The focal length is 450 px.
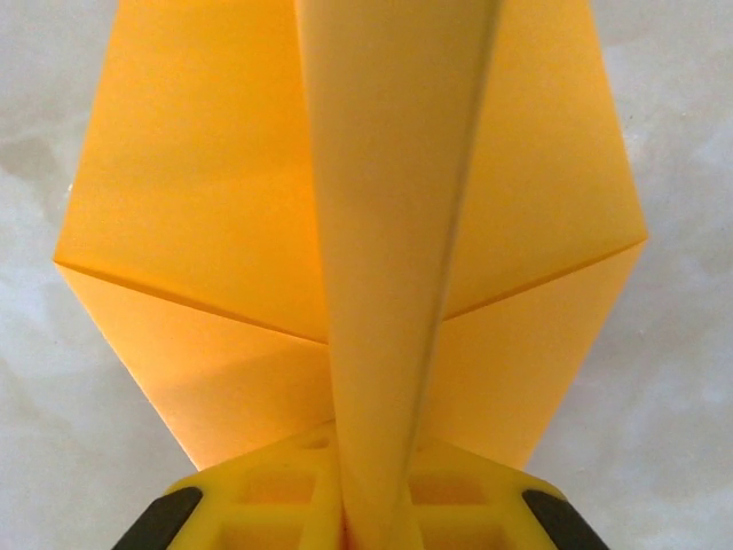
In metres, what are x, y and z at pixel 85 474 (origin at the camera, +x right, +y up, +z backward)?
(-0.059, -0.042, -0.096)

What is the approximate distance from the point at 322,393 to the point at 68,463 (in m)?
0.06

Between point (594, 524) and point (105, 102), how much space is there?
0.13m

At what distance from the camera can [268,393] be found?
0.08 meters

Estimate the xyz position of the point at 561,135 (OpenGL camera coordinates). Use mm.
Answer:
(35, 25, -77)

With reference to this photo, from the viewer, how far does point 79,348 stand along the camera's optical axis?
88mm

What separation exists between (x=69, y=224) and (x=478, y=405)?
0.08 metres

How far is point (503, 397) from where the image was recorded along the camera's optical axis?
8.8 cm

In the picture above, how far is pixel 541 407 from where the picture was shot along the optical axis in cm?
9.0

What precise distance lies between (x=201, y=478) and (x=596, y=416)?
0.08 metres

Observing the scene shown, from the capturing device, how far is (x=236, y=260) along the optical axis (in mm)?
74

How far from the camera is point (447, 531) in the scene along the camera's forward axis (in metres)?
0.06

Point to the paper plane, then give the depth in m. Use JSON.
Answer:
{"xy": [218, 195], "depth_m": 0.073}

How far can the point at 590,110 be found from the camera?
7.7 cm

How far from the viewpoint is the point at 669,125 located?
3.08 inches
